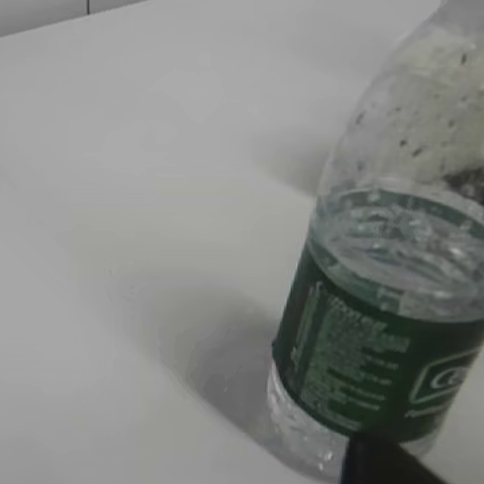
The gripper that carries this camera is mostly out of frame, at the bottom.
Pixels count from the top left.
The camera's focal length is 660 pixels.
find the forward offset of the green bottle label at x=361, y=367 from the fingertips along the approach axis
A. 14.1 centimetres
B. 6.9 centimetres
B. 6.9 centimetres
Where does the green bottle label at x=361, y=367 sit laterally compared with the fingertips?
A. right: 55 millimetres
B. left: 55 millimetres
A. right: 55 millimetres
